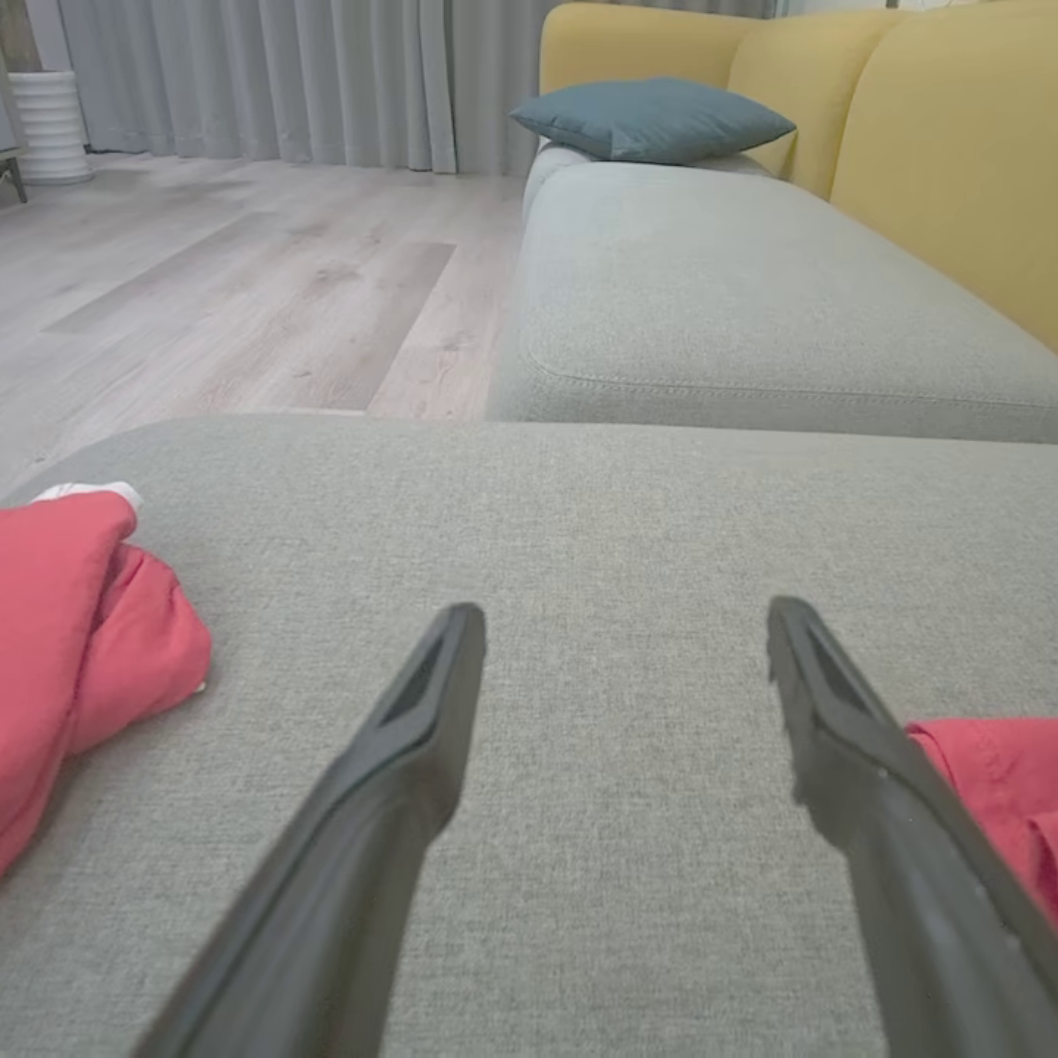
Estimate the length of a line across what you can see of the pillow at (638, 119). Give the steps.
Actual size ≈ 66.3 cm
Edges: (512, 113), (795, 128)
Size in pixels = √((795 − 512)² + (128 − 113)²) = 283 px
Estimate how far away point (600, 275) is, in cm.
73.2
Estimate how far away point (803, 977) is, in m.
0.172
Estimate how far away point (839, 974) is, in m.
0.173
